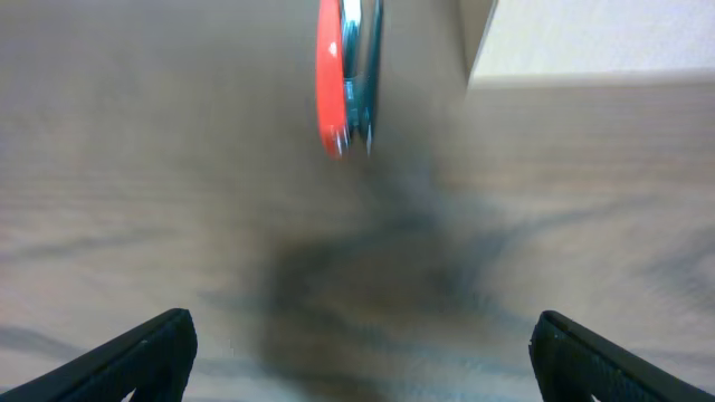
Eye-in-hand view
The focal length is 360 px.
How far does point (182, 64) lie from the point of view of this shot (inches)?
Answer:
9.4 inches.
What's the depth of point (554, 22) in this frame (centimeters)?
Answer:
17.2 centimeters.
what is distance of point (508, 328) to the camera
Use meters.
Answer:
0.175 meters.
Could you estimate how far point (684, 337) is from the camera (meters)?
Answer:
0.169 meters.
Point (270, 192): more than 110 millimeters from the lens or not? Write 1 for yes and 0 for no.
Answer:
1
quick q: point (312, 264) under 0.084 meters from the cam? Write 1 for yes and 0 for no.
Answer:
0
